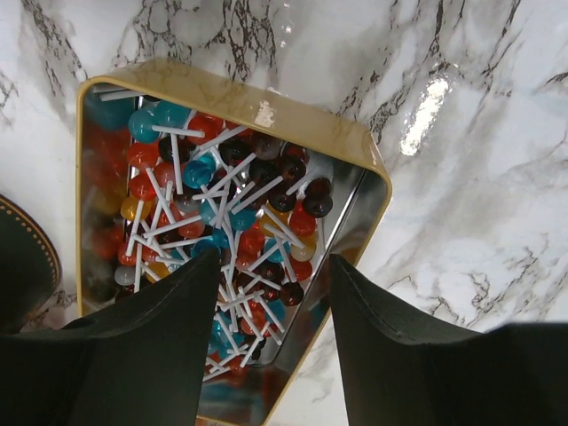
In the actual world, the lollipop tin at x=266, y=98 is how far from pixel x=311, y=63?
25mm.

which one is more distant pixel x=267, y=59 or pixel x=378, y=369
Pixel x=267, y=59.

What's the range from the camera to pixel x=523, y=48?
142mm.

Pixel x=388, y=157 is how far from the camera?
171mm.

